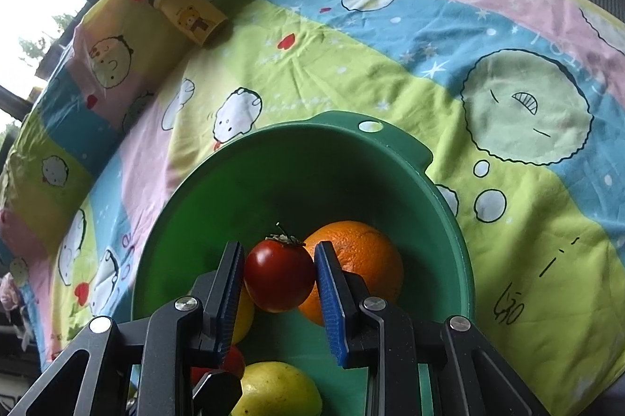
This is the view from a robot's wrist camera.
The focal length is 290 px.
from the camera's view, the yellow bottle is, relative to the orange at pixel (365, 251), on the left.
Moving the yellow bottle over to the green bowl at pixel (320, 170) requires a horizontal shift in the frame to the right.
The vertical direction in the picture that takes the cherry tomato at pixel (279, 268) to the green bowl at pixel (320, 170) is up.
